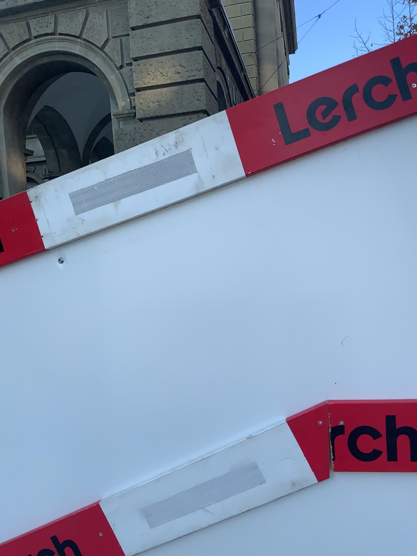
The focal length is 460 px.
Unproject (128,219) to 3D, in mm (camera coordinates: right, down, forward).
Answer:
(-182, -121, 1062)

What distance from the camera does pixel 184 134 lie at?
1.02 m

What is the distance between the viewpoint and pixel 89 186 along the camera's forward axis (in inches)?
41.9

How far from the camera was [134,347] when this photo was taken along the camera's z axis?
42.6 inches

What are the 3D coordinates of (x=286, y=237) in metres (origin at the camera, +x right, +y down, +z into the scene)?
(0.17, -0.08, 1.00)

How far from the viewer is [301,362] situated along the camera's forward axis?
1001 millimetres

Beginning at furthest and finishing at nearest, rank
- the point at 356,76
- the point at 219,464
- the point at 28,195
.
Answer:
1. the point at 28,195
2. the point at 219,464
3. the point at 356,76

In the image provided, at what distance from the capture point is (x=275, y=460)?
1002 mm

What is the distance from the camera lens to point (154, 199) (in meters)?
1.03

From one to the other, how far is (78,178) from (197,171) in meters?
0.29

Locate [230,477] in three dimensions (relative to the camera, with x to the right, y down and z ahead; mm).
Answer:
(50, 455, 1021)

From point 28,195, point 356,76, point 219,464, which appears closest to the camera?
point 356,76

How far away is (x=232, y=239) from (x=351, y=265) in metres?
0.26

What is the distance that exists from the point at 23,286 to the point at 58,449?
41 centimetres

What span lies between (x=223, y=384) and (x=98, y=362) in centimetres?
31

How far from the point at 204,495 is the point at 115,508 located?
0.75 feet

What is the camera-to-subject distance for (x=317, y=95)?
3.12 ft

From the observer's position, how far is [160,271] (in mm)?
1060

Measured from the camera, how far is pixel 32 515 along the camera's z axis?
1.17 m

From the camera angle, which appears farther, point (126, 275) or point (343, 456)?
point (126, 275)

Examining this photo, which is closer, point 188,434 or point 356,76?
point 356,76

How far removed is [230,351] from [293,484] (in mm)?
316

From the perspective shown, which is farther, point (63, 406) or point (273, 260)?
point (63, 406)
